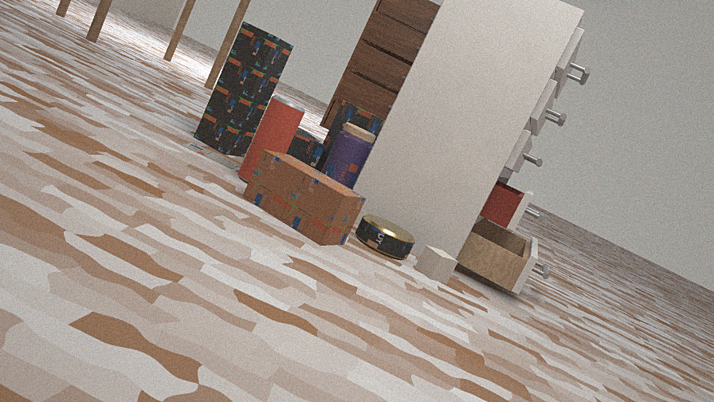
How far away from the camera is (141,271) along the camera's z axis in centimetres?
45.0

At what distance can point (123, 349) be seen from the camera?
1.126 ft

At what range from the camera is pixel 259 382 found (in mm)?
377

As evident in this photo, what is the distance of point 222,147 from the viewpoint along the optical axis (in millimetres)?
1023

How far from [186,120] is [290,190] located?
0.49 m

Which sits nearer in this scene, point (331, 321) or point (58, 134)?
point (331, 321)

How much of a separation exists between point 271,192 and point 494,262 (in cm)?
38.3

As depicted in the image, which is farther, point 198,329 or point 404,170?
point 404,170

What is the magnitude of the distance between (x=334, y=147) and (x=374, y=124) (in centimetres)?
21.3

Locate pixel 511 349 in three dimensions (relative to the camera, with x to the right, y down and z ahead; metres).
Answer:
(0.178, 0.172, 0.704)

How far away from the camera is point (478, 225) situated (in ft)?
4.20

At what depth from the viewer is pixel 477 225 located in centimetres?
128.0

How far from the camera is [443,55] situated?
94.2cm

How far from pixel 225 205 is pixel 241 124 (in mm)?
329

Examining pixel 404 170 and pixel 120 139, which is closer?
pixel 120 139

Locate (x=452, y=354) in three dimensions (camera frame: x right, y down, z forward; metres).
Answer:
(0.093, 0.149, 0.593)

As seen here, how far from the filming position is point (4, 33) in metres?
1.17
